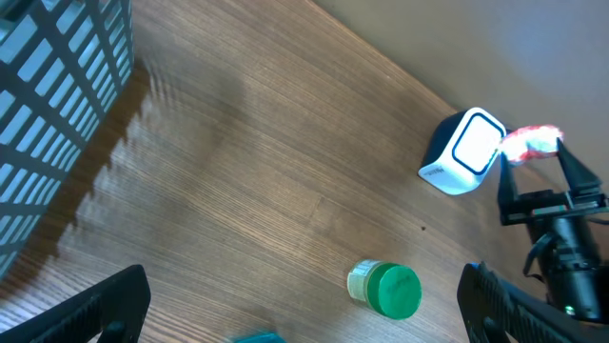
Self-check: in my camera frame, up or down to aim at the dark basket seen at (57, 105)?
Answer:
Up, in its own frame.
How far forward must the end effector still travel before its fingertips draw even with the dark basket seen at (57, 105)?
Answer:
Approximately 15.7 centimetres.
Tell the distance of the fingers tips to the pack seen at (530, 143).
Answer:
40.4 centimetres, roughly.
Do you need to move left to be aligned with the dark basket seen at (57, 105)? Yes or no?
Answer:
yes
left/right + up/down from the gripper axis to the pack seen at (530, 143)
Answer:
Go 27.9 centimetres right and 6.2 centimetres down.
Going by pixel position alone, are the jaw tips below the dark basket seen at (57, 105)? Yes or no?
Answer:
Yes.
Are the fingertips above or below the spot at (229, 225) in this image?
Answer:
The fingertips appear below the spot at (229, 225) in the image.
